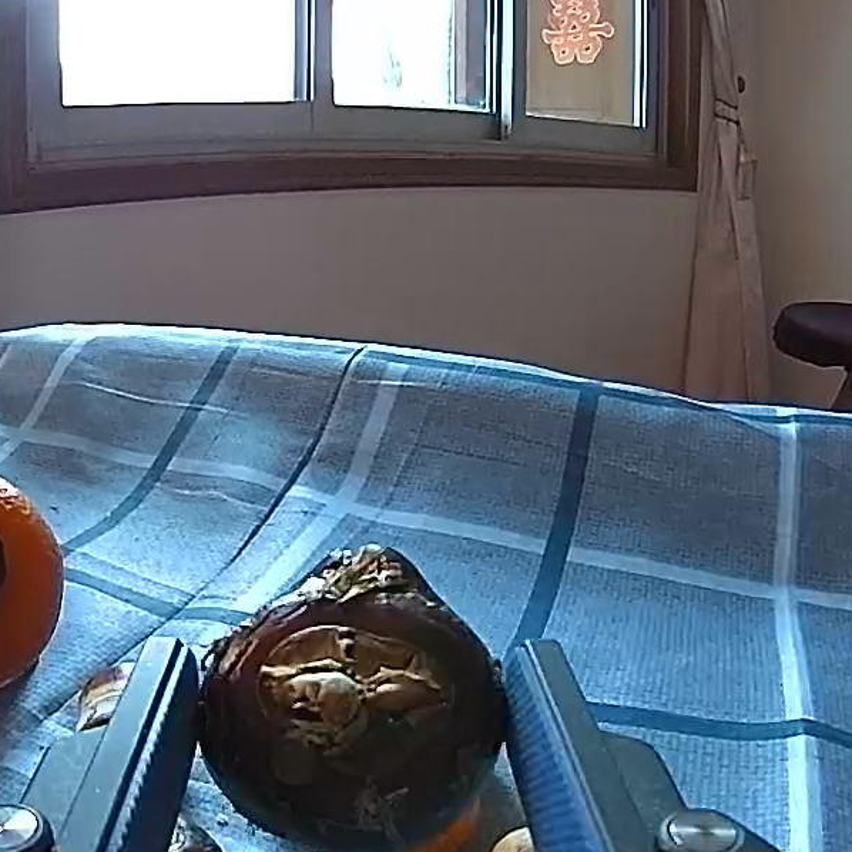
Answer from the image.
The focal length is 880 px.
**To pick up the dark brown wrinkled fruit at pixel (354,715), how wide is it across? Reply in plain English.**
Edge to edge, the dark brown wrinkled fruit at pixel (354,715) spans 4 centimeters.

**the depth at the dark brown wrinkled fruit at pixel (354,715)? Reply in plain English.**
The dark brown wrinkled fruit at pixel (354,715) lies at roughly 11 centimeters from the camera.

